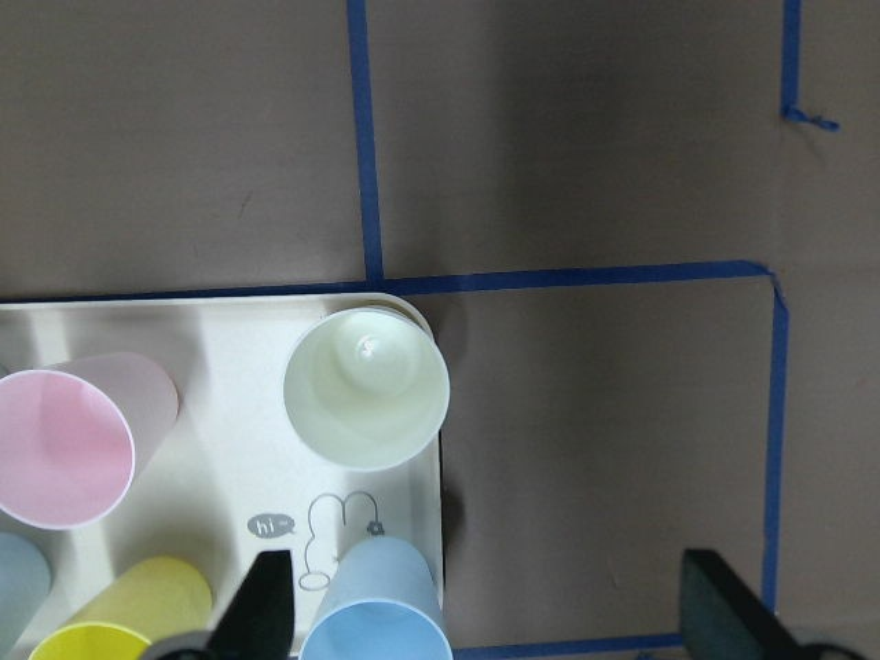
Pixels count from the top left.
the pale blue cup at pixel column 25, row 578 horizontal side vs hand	left
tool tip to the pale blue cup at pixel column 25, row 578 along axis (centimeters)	18.7
